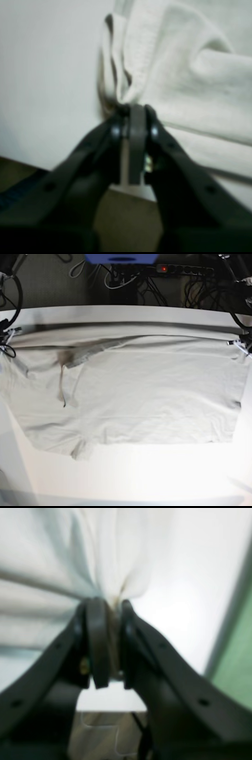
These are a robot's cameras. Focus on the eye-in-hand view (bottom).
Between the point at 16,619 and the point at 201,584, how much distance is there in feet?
0.484

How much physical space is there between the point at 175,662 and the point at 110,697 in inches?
5.13

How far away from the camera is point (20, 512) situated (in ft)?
0.370

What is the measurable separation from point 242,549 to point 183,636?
88 mm

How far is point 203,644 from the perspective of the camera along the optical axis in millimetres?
204

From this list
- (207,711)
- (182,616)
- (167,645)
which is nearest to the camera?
(207,711)

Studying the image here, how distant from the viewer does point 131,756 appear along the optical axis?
4.362 ft

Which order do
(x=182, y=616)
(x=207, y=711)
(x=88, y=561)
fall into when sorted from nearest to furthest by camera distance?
(x=207, y=711) < (x=88, y=561) < (x=182, y=616)

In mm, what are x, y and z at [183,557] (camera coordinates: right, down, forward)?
(46, -61, 171)

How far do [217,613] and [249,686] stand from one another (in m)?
0.101

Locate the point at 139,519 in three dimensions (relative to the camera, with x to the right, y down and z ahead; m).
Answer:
(0.009, -0.080, 0.148)

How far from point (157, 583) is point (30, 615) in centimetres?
9.7

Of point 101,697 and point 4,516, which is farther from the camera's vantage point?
point 101,697

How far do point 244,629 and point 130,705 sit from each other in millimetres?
131

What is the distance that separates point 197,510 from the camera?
0.530 ft

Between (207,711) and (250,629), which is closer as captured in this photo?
(207,711)

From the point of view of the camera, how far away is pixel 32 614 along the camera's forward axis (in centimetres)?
13.5

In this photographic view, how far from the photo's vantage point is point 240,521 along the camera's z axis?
6.99 inches

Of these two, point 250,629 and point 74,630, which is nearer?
point 74,630

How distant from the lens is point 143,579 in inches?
6.39

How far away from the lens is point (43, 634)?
14.1 cm

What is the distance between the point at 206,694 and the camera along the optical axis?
0.063 m

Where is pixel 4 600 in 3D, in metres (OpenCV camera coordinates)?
(-0.075, -0.021, 0.126)
